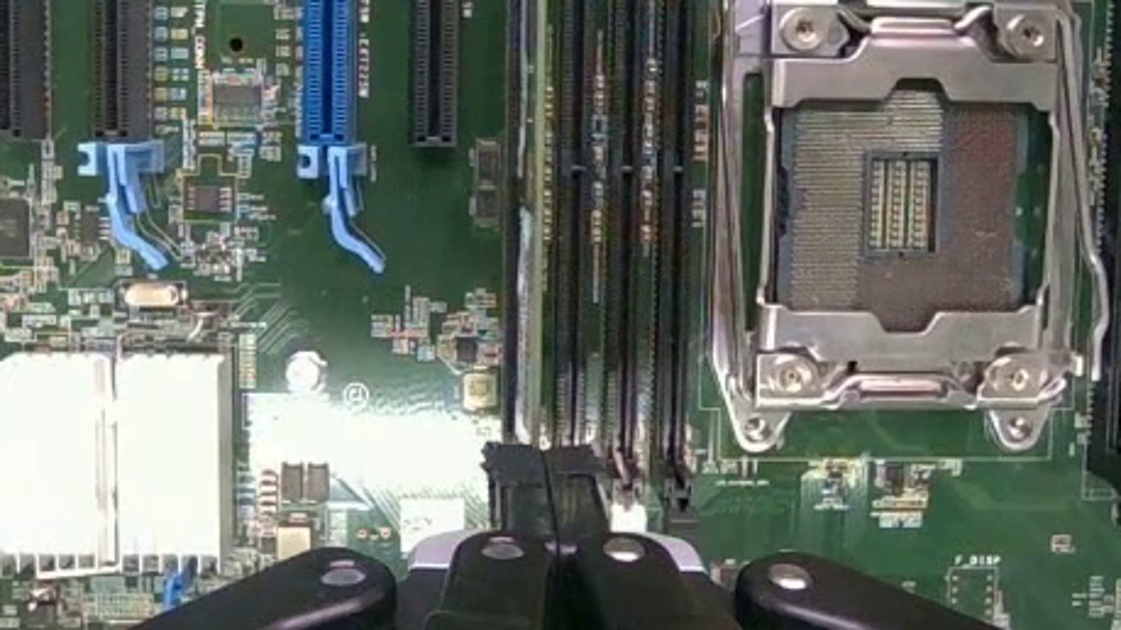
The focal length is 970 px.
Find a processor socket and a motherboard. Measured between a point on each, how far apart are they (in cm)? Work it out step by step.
Processor socket: at (904, 245), depth ≈ 19.6 cm
Motherboard: at (340, 37), depth ≈ 18.7 cm
Gap in the image plane ≈ 12.1 cm
Depth gap = 19.6 - 18.7 = 0.9 cm
Total distance = √(gap in the image plane² + depth gap²) = √(12.1² + 0.9²) = 12.1 cm
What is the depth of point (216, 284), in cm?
19.4
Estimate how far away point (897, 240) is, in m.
0.196
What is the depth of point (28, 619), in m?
0.196
